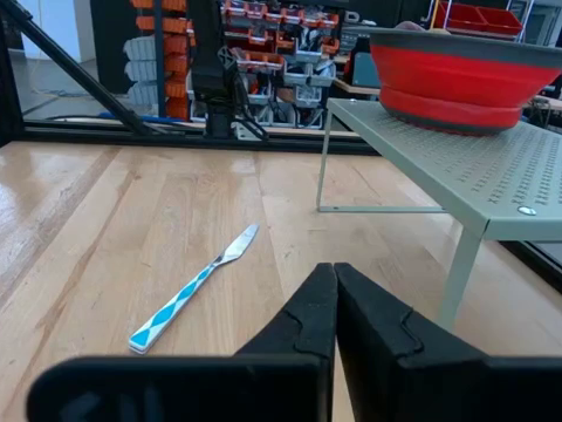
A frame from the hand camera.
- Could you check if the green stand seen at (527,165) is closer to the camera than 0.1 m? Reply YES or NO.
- NO
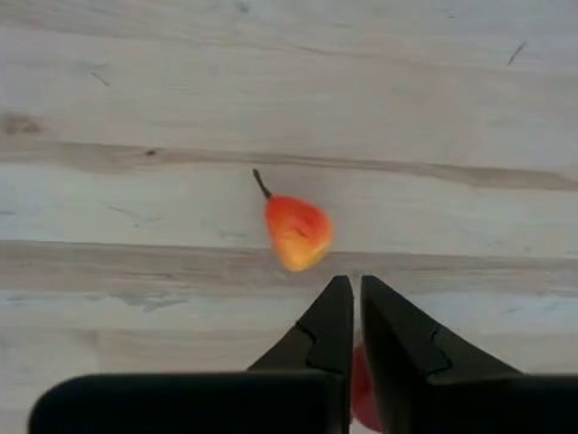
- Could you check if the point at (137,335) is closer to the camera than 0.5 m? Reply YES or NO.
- YES
